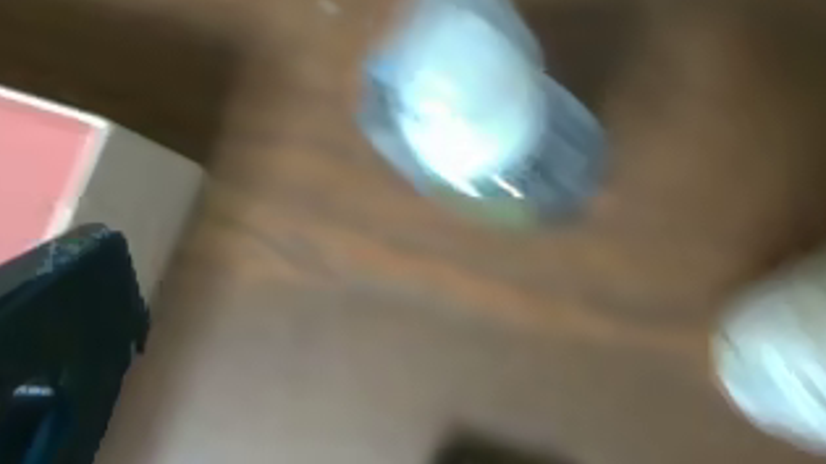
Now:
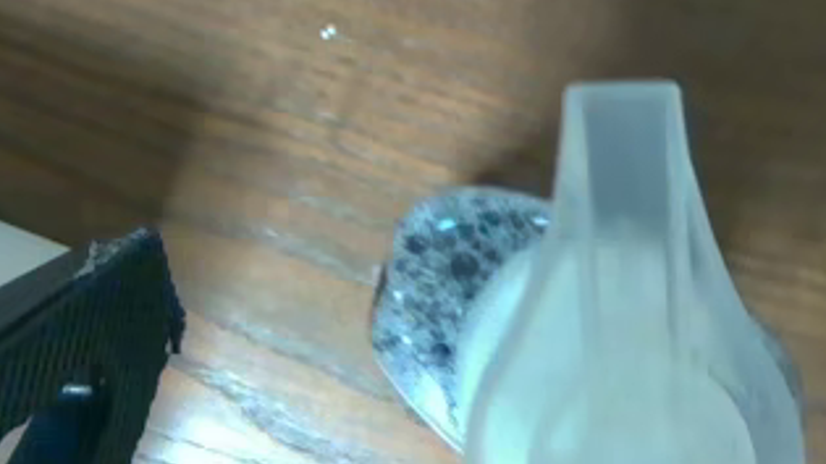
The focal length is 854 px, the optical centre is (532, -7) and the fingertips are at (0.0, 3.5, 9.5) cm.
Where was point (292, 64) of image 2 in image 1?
[301, 26]
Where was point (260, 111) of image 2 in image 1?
[282, 59]
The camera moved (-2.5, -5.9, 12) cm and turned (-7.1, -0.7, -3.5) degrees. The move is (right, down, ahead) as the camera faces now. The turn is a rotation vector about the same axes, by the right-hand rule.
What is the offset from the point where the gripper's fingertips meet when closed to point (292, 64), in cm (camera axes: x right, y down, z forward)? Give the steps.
In image 1: (301, 26)
Lens distortion: small
Without the rotation = (301, 26) rotated by (7.1, 0.7, 3.5) degrees = (313, -94)
Parallax in y = -94 - 64 = -158 px
Pixels from centre = -94 - (-7) = -87 px
Depth = (focal length · move down - pixels from centre · move ahead) / parallax = (854 · (-5.9) - (-87) · 12) / (-158) = (-5038.6 - (-1044)) / (-158) = -3994.6 / (-158) = 25.3 cm
Right of the camera = (x - centre x) · depth / focal length = (292 - 532) · 25.3 / 854 = -7.1 cm
Down from the camera = (y - centre y) · depth / focal length = (64 - (-7)) · 25.3 / 854 = 2.1 cm
Offset = (right, down, depth) - fingertips = (-7.1, 2.1, 25.3) - (0.0, 3.5, 9.5) = (-7.1, -1.4, 15.8) cm
Would closing now pinch that exact spot? no
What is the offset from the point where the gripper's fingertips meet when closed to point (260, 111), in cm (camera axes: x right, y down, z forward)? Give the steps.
In image 1: (282, 59)
Lens distortion: small
Without the rotation = (282, 59) rotated by (7.1, 0.7, 3.5) degrees = (293, -62)
Parallax in y = -62 - 111 = -173 px
Pixels from centre = -62 - (-7) = -55 px
Depth = (focal length · move down - pixels from centre · move ahead) / parallax = (854 · (-5.9) - (-55) · 12) / (-173) = (-5038.6 - (-660)) / (-173) = -4378.6 / (-173) = 25.3 cm
Right of the camera = (x - centre x) · depth / focal length = (260 - 532) · 25.3 / 854 = -8.1 cm
Down from the camera = (y - centre y) · depth / focal length = (111 - (-7)) · 25.3 / 854 = 3.5 cm
Offset = (right, down, depth) - fingertips = (-8.1, 3.5, 25.3) - (0.0, 3.5, 9.5) = (-8.1, 0.0, 15.8) cm
Would closing now pinch that exact spot? no
